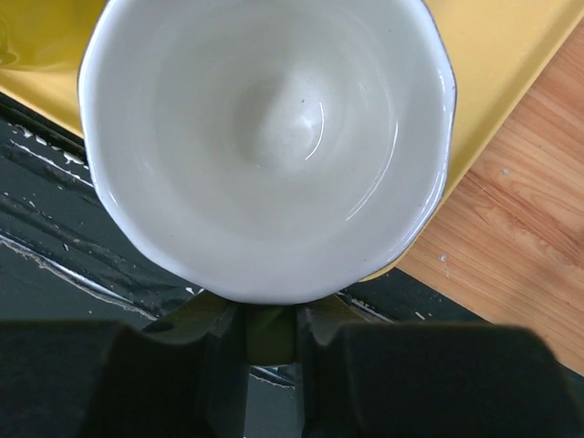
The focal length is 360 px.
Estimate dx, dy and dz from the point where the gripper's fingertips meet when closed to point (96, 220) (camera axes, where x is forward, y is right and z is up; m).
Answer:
(0.052, -0.104, 0.017)

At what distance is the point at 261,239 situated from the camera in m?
0.097

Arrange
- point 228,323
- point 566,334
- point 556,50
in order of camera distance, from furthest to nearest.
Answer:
point 566,334 > point 556,50 > point 228,323

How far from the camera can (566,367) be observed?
0.747ft

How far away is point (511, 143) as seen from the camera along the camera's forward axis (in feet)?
0.627

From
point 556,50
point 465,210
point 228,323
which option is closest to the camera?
point 228,323

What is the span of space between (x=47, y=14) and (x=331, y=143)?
0.113 m

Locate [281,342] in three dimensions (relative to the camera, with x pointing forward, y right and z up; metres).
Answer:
(0.098, -0.002, -0.035)

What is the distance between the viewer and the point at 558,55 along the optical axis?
0.589 feet

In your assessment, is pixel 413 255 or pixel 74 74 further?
pixel 413 255

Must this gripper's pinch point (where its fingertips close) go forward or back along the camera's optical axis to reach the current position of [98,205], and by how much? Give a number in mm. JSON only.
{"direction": "forward", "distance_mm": 50}

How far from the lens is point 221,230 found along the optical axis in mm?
96

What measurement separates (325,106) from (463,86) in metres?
0.109

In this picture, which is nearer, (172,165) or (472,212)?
(172,165)

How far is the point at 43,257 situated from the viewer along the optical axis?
205mm

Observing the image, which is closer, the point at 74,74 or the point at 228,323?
the point at 228,323

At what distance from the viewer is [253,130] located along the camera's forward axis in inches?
4.46

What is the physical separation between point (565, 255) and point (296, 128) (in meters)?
0.194

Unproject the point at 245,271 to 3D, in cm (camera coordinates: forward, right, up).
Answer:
(9.1, -1.1, -1.4)

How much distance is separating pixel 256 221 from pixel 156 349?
0.206 ft

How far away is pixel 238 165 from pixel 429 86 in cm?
5.8

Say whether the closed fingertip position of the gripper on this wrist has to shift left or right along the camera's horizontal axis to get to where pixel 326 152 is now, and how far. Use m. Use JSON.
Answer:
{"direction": "right", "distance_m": 0.018}

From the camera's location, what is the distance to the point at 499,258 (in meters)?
0.208

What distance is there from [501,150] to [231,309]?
177mm

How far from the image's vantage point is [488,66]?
17.7 cm

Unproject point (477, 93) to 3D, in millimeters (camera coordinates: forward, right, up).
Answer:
(180, 97, 63)

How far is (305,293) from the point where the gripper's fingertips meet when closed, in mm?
61
